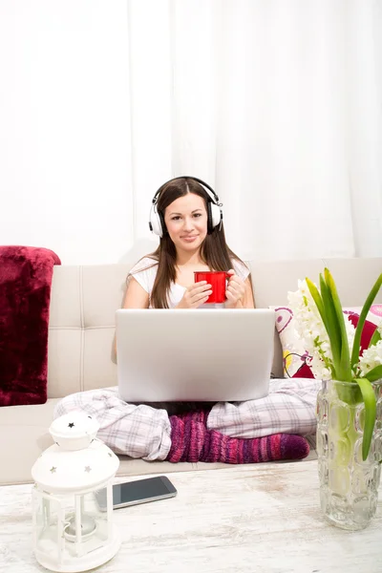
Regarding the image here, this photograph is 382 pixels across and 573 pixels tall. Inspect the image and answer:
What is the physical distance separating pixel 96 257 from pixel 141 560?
1581 millimetres

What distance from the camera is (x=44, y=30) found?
2066 mm

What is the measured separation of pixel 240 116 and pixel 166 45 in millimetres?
418

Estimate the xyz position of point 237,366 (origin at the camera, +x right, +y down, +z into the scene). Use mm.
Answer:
(109, 187, 1205)

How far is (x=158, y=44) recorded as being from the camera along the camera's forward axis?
2.10 m

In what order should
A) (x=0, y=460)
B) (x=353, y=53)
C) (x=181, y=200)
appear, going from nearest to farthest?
(x=0, y=460)
(x=181, y=200)
(x=353, y=53)

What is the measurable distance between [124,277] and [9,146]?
0.75 m

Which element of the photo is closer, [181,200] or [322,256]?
[181,200]

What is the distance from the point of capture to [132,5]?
6.81ft

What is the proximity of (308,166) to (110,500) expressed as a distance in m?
1.87

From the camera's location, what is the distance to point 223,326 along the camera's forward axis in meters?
1.15

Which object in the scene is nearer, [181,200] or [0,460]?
[0,460]

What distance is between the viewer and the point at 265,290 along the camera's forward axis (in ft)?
6.21

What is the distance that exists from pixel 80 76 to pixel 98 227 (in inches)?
24.3

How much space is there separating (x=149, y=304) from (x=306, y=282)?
1.11 m

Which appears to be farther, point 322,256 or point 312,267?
point 322,256

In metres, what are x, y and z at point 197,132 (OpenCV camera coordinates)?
(0.03, -0.64, 2.15)

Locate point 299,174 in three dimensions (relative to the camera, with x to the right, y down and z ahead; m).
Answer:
(0.48, -0.50, 2.28)

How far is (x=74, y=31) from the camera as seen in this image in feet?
6.84

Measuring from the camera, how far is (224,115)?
2.19 metres

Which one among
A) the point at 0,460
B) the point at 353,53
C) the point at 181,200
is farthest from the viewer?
the point at 353,53

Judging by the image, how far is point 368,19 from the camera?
2.26m

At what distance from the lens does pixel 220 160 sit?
2.21 meters
